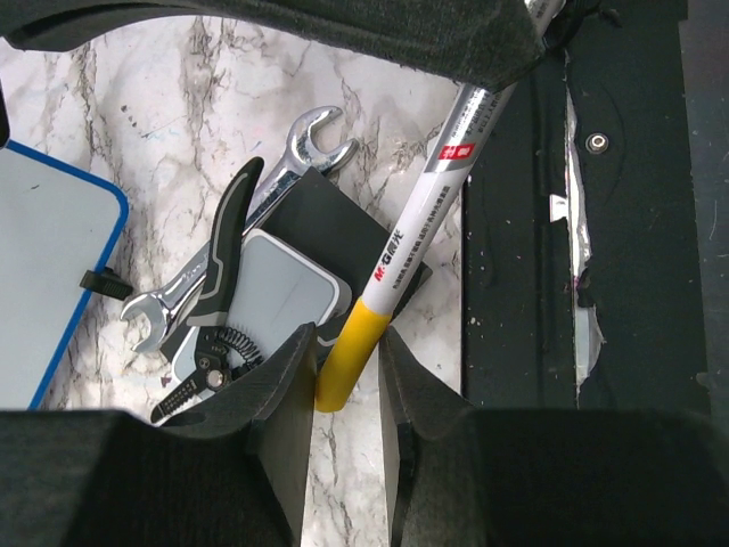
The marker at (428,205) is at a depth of 4.1 inches.
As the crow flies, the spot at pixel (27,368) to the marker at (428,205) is 13.3 inches.
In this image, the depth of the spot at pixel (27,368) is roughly 12.3 inches.
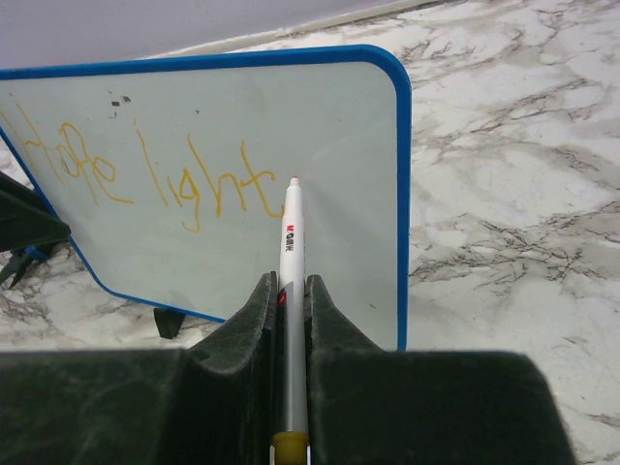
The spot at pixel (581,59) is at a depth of 15.5 inches.
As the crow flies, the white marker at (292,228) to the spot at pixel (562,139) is 12.6 inches.
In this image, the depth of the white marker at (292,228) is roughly 6.3 inches.
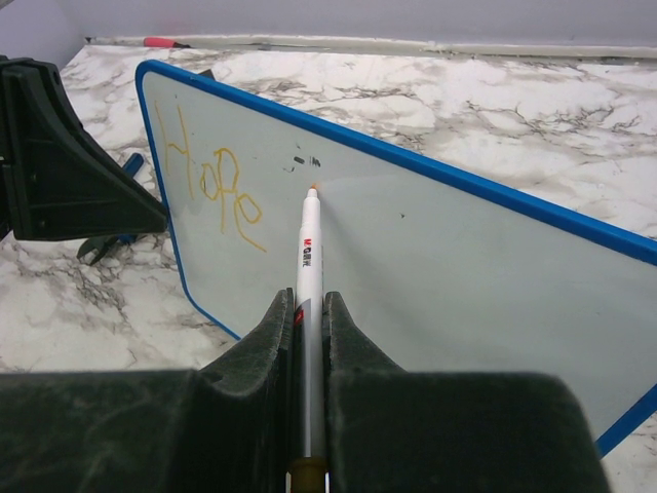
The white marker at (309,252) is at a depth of 6.1 inches.
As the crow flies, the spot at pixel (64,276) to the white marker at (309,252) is 15.4 inches.
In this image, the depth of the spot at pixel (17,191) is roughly 9.2 inches.
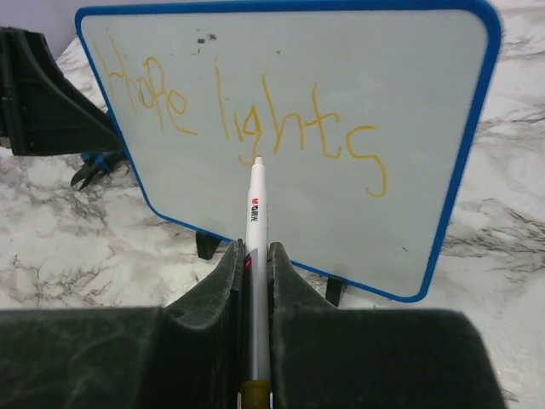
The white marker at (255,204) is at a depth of 6.3 inches.
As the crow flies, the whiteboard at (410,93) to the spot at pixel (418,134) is 0.8 inches.
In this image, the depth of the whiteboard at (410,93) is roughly 6.3 inches.
